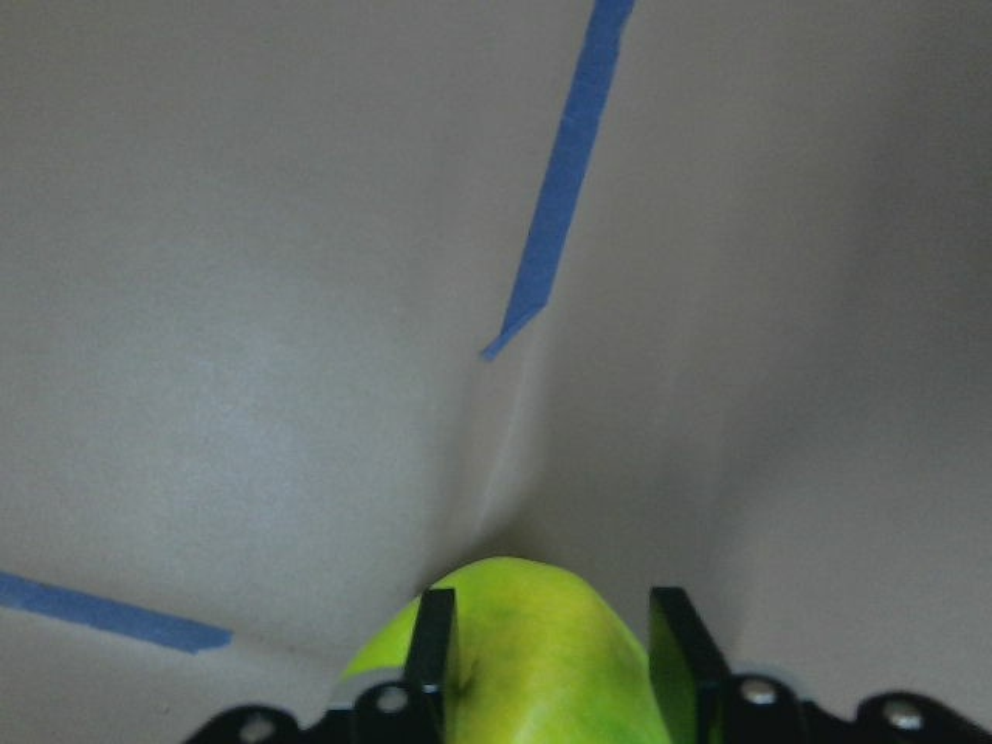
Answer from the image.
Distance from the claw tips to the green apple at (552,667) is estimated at 3cm.
